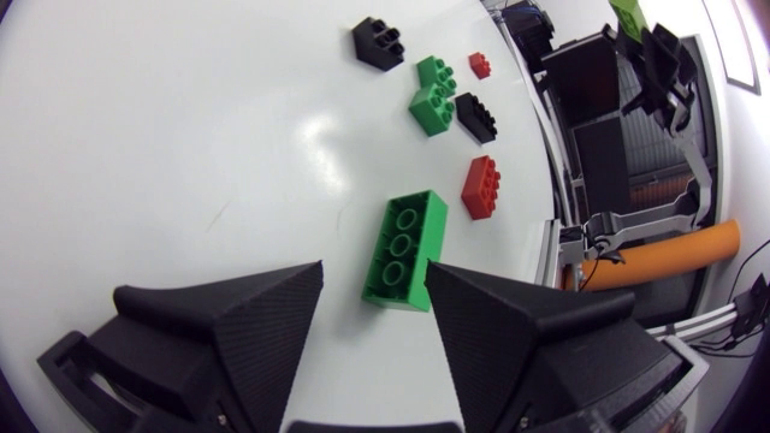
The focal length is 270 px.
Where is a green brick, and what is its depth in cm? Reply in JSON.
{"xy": [410, 239], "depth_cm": 14.6}
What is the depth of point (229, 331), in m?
0.044
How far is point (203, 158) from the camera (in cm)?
9.5
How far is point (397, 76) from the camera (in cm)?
20.8
